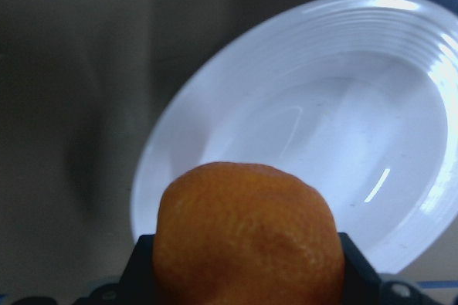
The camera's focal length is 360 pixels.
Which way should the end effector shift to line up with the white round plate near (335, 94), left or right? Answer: Right
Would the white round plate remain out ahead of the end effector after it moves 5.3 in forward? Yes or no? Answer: No
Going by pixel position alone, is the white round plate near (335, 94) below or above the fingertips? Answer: Above
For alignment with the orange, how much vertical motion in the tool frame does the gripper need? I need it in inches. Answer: Up 1.1 in
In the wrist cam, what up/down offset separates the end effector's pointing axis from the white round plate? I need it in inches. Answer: Up 2.7 in
